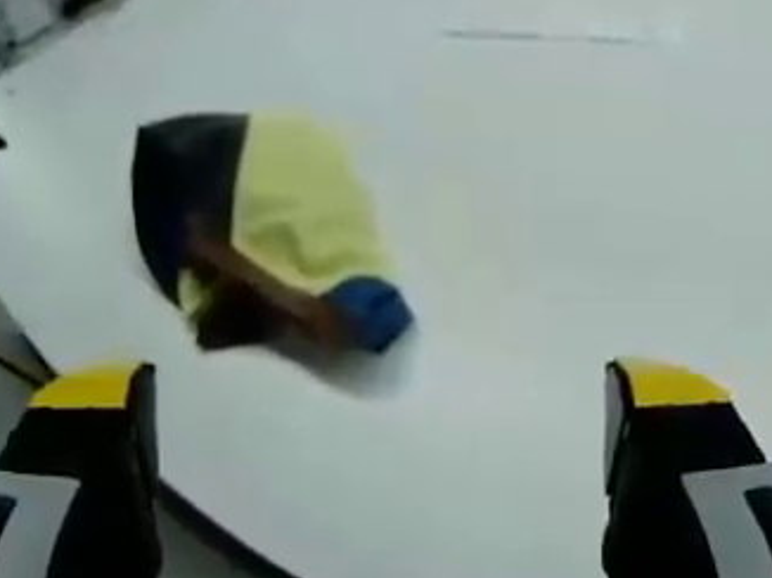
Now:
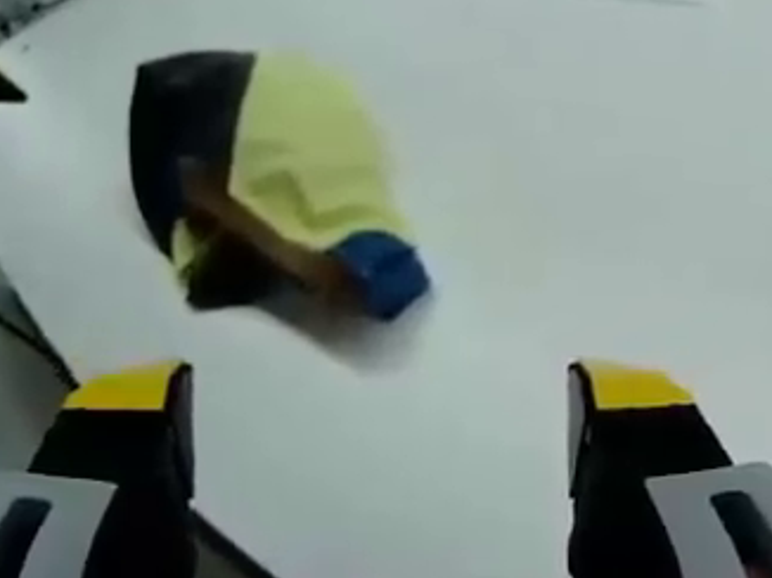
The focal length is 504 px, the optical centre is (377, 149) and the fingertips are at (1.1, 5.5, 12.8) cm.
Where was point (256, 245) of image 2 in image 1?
[258, 290]
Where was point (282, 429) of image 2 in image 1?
[293, 451]
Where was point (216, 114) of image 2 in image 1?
[216, 174]
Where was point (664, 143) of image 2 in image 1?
[626, 182]
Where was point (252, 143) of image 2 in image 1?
[250, 199]
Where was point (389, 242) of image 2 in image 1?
[378, 286]
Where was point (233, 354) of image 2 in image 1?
[241, 387]
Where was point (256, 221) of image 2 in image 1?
[257, 269]
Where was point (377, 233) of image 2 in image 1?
[368, 278]
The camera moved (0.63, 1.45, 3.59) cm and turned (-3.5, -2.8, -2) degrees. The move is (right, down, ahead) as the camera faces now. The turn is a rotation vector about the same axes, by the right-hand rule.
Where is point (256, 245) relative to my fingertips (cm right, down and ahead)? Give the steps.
In image 1: (258, 290)
Lens distortion: too large to triangulate
Depth by eye: about 26.6 cm
Right of the camera: about -6.6 cm
Down from the camera: about 5.2 cm
Offset = (right, down, depth) - fingertips = (-6.6, 5.2, 26.6) - (1.1, 5.5, 12.8) = (-7.7, -0.3, 13.8) cm
Between the fingers? no
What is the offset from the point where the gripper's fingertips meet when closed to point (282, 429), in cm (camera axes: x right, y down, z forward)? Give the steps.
In image 1: (293, 451)
Lens distortion: too large to triangulate
Depth by eye: about 20.9 cm
Right of the camera: about -4.5 cm
Down from the camera: about 13.3 cm
Offset = (right, down, depth) - fingertips = (-4.5, 13.3, 20.9) - (1.1, 5.5, 12.8) = (-5.6, 7.8, 8.1) cm
Between the fingers? no
